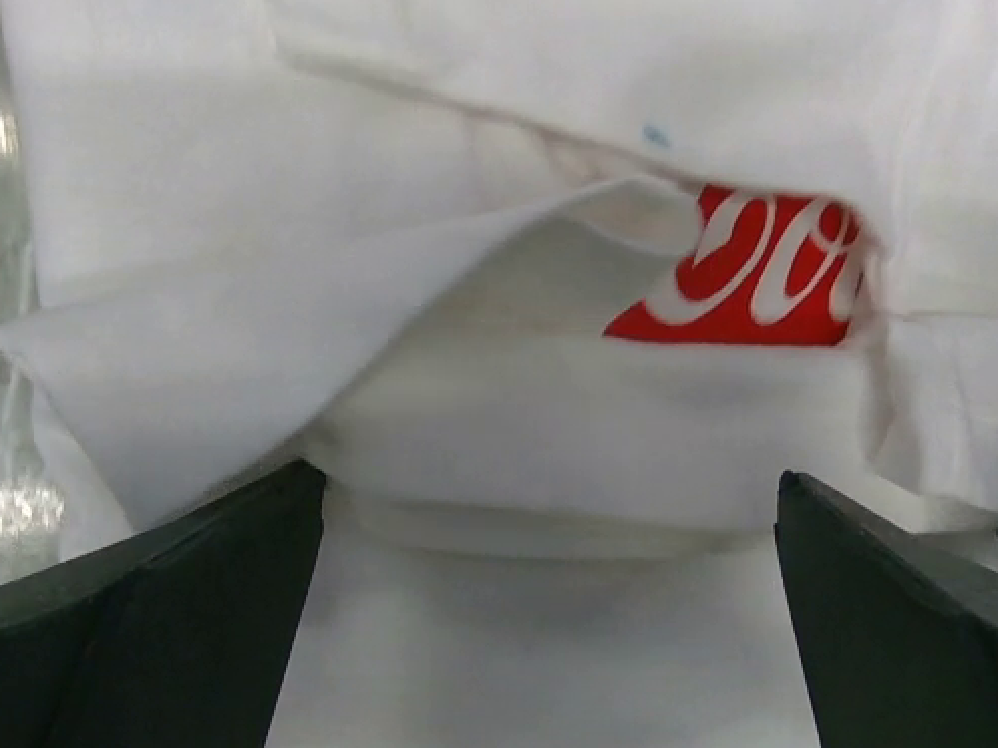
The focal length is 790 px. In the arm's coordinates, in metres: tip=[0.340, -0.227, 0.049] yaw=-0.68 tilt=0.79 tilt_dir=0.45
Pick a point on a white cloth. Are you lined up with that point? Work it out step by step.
White cloth: at (284, 266)
Spot straight below the gripper: (519, 463)
Gap right in the image ~ -0.044 m
Gap up in the image ~ 0.040 m
Image right, in the arm's axes = (cos(yaw), sin(yaw)) = (cos(-0.68), sin(-0.68)) = (0.778, -0.629)
Image up, in the arm's axes = (-sin(yaw), cos(yaw)) = (0.629, 0.778)
Move = gap right * image right + gap up * image up = -0.044 * (0.778, -0.629) + 0.040 * (0.629, 0.778) = (-0.009, 0.059) m
Target = tip + move = (0.340, -0.227) + (-0.009, 0.059) = (0.331, -0.168) m
Distance to move = sqrt((-0.009)**2 + 0.059**2) = 0.060 m
Lined up (within 0.02 m)? 0.060 >= 0.02, so no
